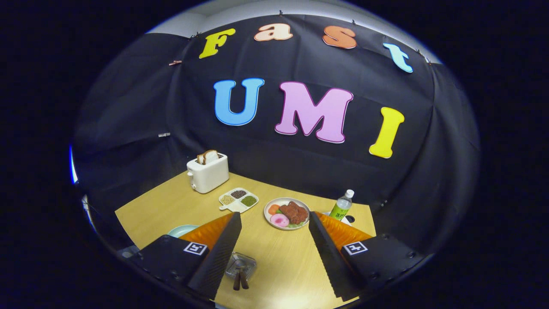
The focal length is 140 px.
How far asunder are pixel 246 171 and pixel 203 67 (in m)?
0.87

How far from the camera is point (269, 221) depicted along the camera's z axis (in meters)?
0.49

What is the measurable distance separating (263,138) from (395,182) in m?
0.87

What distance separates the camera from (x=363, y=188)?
703 millimetres

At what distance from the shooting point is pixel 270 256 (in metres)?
0.35

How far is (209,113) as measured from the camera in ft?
2.48

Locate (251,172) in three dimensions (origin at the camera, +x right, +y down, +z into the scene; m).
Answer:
(-0.165, 0.085, 0.849)

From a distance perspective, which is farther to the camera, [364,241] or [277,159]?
[277,159]

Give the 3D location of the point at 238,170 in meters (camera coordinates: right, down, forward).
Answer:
(-0.253, 0.073, 0.871)

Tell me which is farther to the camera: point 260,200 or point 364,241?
point 260,200

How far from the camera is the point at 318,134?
64.9 centimetres

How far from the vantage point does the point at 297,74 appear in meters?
0.55

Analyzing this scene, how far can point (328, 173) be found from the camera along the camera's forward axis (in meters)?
0.72

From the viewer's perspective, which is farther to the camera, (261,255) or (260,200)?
(260,200)

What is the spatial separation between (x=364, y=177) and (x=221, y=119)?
35.62 inches

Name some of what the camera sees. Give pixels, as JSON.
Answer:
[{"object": "wooden table", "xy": [279, 266]}]

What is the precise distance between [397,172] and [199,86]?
4.582 feet

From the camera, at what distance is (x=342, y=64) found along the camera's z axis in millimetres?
466
